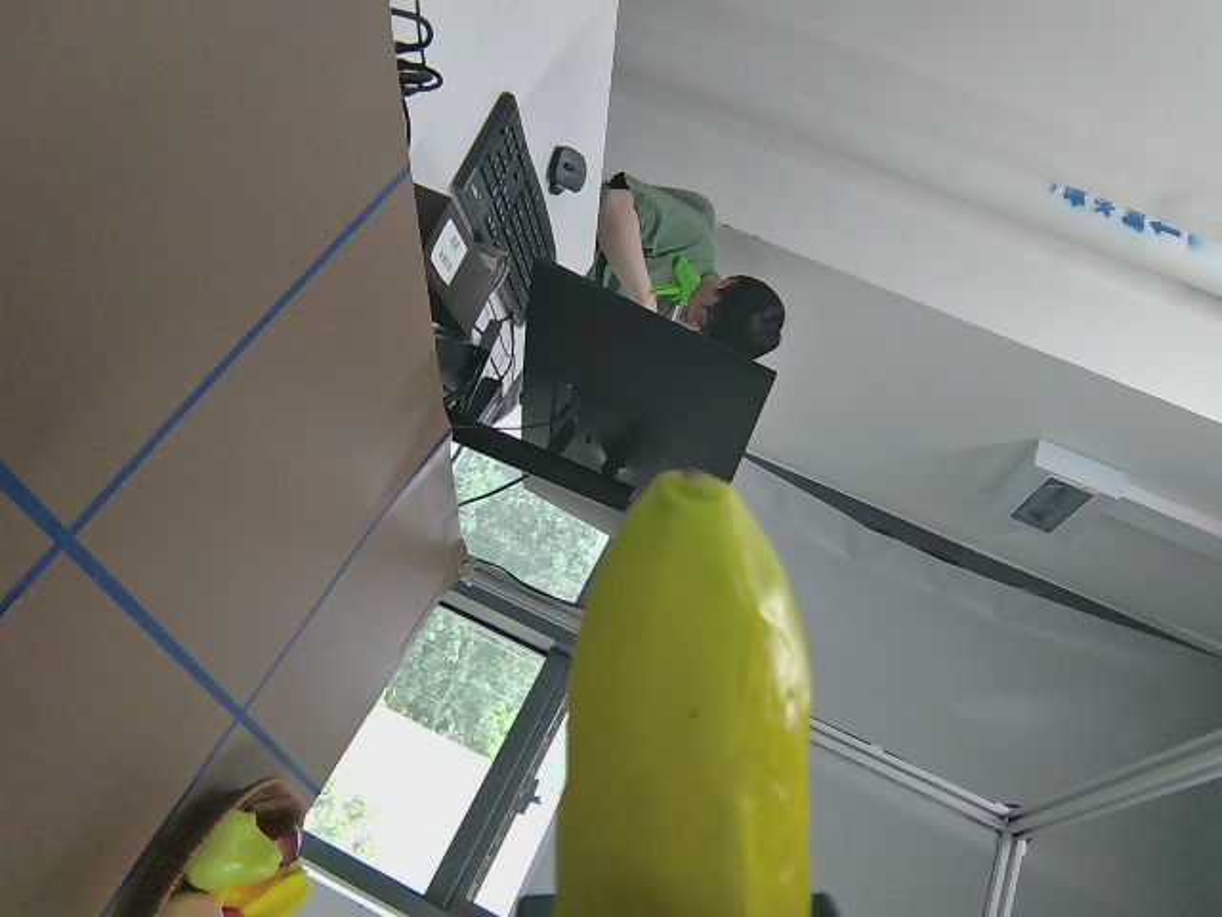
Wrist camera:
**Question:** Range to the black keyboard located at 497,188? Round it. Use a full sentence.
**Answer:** The range from the camera to the black keyboard located at 497,188 is 117 cm.

